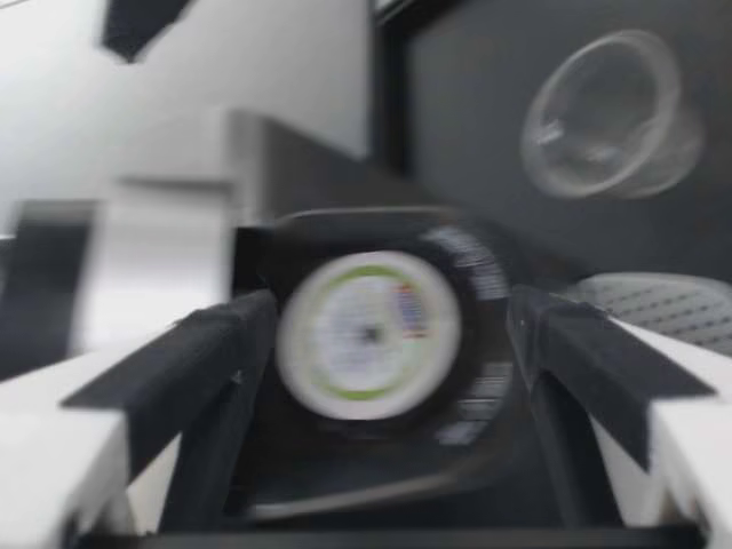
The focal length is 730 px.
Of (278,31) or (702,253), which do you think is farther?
(278,31)

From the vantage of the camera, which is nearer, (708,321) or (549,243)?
(708,321)

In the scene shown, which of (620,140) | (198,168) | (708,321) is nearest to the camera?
(198,168)

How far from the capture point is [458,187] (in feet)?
1.94

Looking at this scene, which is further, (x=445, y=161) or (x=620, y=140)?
(x=445, y=161)

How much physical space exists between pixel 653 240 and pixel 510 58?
20.2cm

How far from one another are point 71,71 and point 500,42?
32.9cm

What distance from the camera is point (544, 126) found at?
44.1 centimetres

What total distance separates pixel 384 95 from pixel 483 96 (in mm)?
121

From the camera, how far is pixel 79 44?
550 mm

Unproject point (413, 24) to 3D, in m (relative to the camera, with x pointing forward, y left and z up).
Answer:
(0.674, -0.023, 0.228)

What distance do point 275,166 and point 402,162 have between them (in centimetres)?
36.3

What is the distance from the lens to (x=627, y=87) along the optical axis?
1.460ft

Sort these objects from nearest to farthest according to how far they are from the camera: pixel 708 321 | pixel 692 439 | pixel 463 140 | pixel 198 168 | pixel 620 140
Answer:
pixel 692 439
pixel 198 168
pixel 708 321
pixel 620 140
pixel 463 140

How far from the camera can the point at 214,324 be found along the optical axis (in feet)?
0.33

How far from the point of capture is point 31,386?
0.246ft

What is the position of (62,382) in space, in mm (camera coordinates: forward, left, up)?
(76, 34, -12)

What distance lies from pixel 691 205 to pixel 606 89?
0.09m

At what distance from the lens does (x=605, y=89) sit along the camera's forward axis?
442 millimetres

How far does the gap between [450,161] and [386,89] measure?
119mm

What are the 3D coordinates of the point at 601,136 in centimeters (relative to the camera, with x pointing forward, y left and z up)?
(46.3, -13.4, 8.6)

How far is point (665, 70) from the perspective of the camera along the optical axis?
1.525 feet

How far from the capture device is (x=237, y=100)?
62.1 cm
